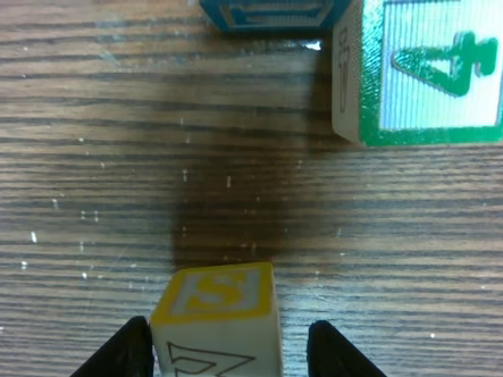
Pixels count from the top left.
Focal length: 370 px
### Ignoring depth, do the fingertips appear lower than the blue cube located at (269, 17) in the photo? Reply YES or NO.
YES

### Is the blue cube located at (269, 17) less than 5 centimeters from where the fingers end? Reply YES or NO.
NO

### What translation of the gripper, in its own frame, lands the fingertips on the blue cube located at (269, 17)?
right 0.7 centimeters / up 7.5 centimeters / forward 1.9 centimeters

